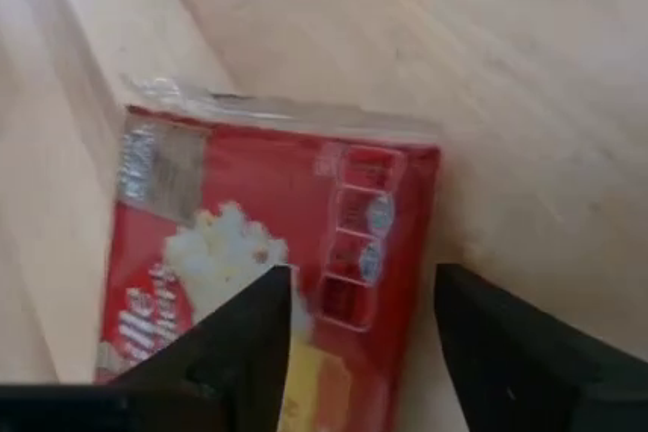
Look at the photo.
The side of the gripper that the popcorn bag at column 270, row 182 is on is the left.
